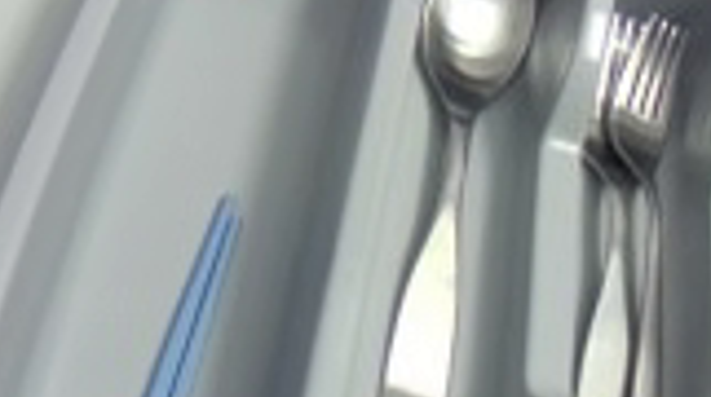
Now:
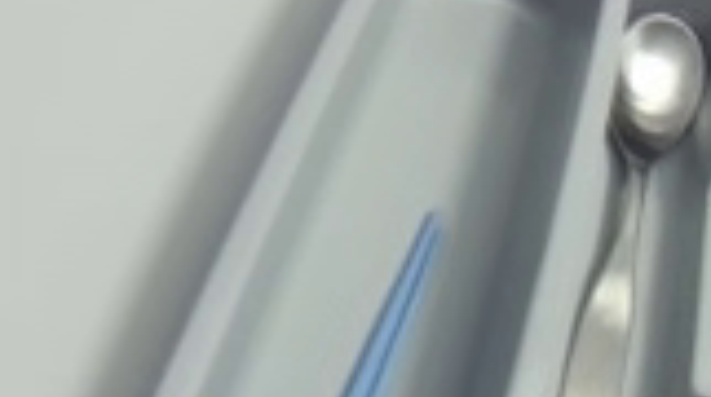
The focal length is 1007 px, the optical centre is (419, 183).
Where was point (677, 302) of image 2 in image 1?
[510, 276]
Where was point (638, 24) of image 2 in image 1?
out of view
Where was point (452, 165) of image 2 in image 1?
[248, 136]
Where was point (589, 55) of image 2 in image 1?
out of view
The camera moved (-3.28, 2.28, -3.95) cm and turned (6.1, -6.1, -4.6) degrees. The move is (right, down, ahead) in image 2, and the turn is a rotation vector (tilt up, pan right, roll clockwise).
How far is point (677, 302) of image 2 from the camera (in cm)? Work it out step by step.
Match in image 1: (510, 276)
Lens distortion: too large to triangulate
Estimated depth ≈ 33.3 cm
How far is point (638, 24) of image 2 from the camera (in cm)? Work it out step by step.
Match in image 1: out of view, so can't triangulate
Estimated depth ≈ 40.3 cm
